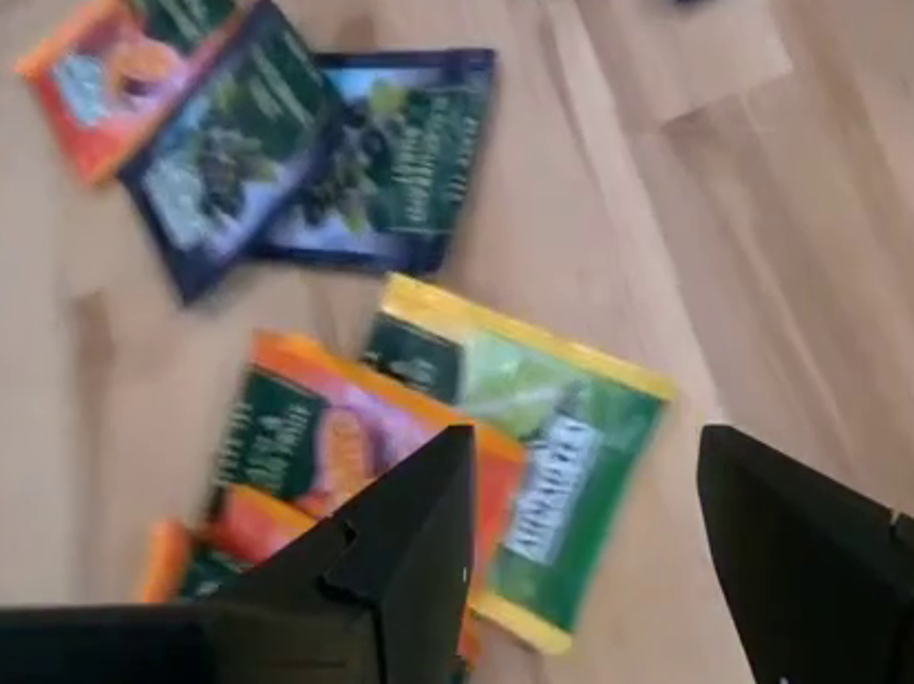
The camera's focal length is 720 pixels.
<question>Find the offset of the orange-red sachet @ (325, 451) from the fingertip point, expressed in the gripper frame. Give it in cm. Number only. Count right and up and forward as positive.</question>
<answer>-6.1, -3.2, 5.5</answer>
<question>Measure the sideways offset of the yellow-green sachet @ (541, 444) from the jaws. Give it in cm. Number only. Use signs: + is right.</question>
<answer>-0.9</answer>
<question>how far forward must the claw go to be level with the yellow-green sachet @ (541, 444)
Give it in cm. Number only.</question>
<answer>4.7</answer>
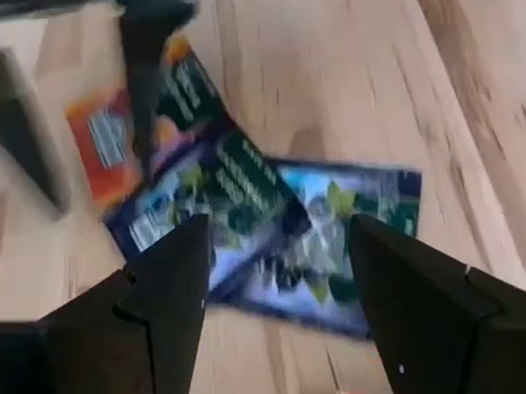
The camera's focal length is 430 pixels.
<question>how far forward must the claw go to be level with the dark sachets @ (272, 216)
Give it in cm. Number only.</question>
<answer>5.5</answer>
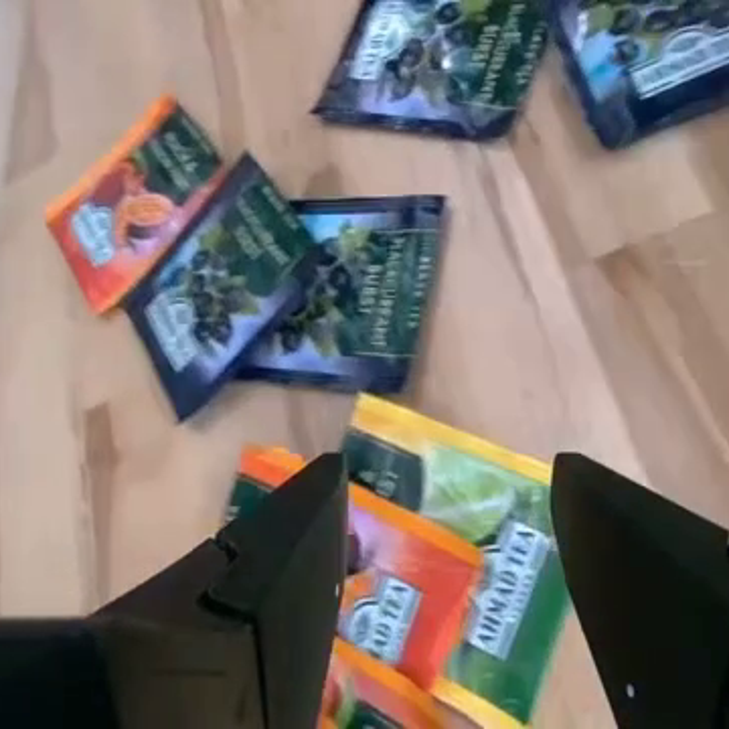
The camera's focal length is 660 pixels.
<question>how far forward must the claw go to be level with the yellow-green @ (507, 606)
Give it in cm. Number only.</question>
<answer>3.5</answer>
